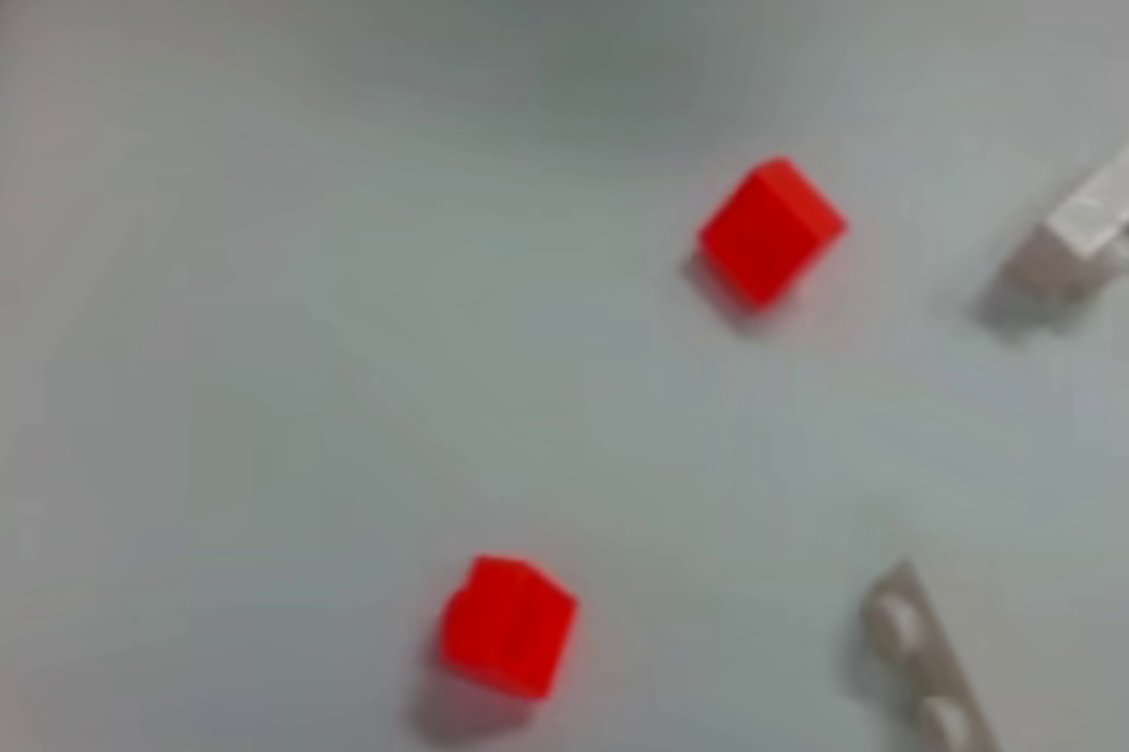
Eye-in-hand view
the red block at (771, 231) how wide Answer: 0.7 inches.
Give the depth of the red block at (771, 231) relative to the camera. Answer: 9.4 inches.
